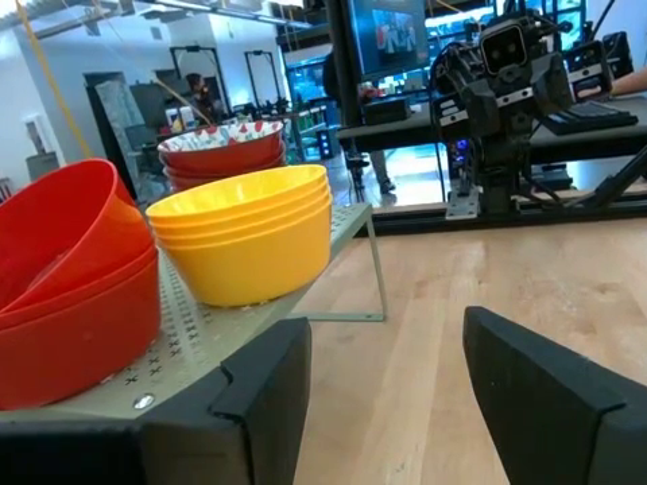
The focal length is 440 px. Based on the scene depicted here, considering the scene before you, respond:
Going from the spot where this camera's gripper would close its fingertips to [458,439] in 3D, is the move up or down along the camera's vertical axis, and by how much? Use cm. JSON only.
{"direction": "down", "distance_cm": 12.1}

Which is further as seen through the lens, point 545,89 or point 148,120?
point 148,120

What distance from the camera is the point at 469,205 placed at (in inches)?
28.70

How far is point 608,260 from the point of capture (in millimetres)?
506

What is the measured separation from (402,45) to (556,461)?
52.40 inches

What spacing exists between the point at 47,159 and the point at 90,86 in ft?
3.412

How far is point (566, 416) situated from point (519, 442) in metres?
0.018

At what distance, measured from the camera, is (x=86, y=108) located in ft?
15.351

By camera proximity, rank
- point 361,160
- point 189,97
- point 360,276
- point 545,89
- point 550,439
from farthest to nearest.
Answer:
point 189,97 > point 361,160 > point 360,276 > point 545,89 > point 550,439

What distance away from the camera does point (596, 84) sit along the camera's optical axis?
459 millimetres

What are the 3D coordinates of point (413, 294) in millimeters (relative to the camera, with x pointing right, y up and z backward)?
(109, -63, -525)

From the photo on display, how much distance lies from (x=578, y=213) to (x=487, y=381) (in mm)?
645

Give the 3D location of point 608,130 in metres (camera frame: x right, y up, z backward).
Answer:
(0.596, 0.235, -0.880)

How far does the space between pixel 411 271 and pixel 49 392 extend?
17.96 inches

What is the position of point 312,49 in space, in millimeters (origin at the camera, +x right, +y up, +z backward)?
(-115, 2029, -4597)

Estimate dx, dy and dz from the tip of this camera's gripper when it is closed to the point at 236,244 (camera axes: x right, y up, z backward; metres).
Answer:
(-0.063, 0.019, -0.137)

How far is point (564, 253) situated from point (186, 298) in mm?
472

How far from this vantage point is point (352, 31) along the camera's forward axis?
1013 mm

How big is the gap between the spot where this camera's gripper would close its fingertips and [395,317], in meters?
0.387

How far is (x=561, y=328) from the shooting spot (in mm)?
401

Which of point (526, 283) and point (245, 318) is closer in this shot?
point (245, 318)

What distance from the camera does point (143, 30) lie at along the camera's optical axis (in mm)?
4529

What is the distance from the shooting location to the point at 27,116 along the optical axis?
4.926m

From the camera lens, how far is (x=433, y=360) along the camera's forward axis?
39.7 centimetres

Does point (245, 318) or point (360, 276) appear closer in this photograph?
point (245, 318)

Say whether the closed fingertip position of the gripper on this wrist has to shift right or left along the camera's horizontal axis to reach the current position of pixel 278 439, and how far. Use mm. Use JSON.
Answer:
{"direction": "left", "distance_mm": 23}

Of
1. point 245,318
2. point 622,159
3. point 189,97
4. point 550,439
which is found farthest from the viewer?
point 189,97
